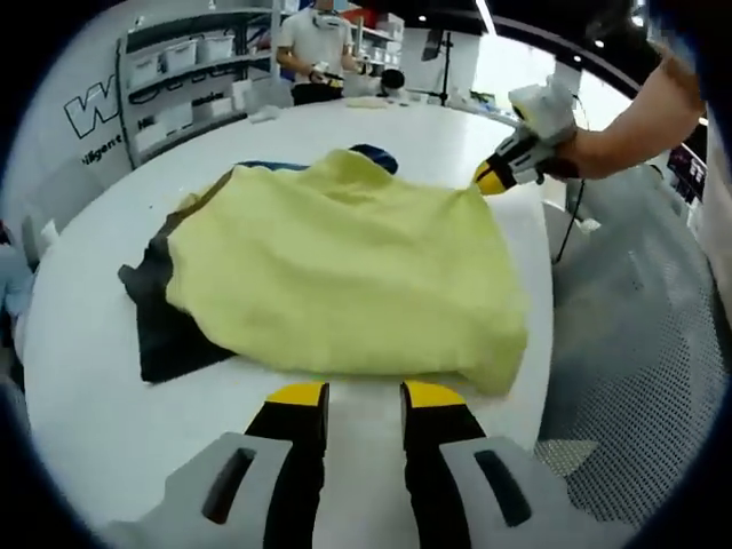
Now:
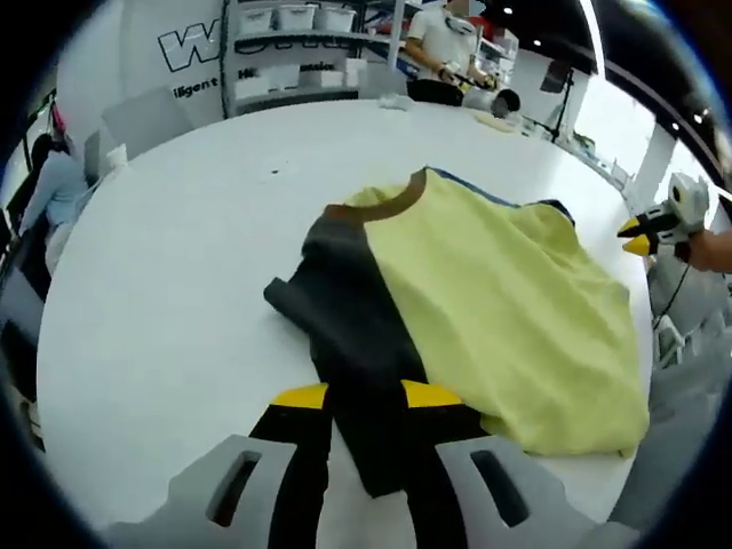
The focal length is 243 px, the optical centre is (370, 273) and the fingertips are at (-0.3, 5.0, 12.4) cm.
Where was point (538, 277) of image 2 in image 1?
[319, 220]
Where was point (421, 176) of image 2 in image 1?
[230, 173]
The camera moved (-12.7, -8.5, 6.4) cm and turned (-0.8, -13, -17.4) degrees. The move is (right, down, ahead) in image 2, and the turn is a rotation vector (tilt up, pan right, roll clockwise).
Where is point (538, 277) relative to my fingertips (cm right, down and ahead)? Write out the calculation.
Match in image 1: (319, 220)
Lens distortion: too large to triangulate
Estimated depth ≈ 17.9 cm
Right of the camera ≈ 14.9 cm
Down from the camera ≈ 0.3 cm
Offset = (right, down, depth) - fingertips = (14.9, 0.3, 17.9) - (-0.3, 5.0, 12.4) = (15.2, -4.7, 5.5) cm
If I closed now, would that point be between the fingertips? no
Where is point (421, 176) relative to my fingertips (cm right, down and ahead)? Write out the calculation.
Match in image 1: (230, 173)
Lens distortion: too large to triangulate
Estimated depth ≈ 26.4 cm
Right of the camera ≈ 6.0 cm
Down from the camera ≈ -11.3 cm
Offset = (right, down, depth) - fingertips = (6.0, -11.3, 26.4) - (-0.3, 5.0, 12.4) = (6.3, -16.3, 14.0) cm
If I closed now, would that point be between the fingertips? no
